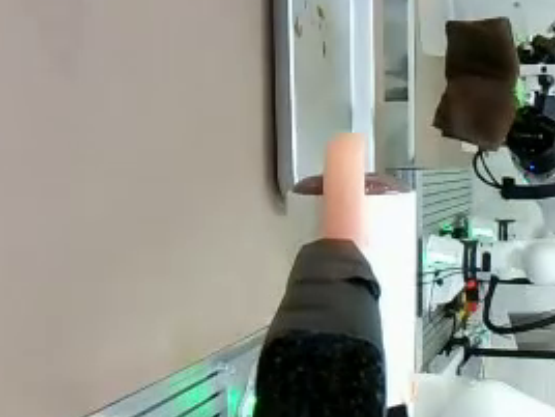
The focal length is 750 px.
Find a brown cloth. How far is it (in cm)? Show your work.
Location: (479, 106)
Opposite edges: (445, 77), (515, 86)
Size in the image = sqrt((515 - 445)^2 + (86 - 77)^2) = 71 px
Actual size: about 8.2 cm
Depth = focal length * actual size / size in the image = 750 * 8.2 / 71 = 86.6 cm
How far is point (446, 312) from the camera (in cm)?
241.2
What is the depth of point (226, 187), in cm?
68.9
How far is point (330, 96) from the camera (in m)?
0.93
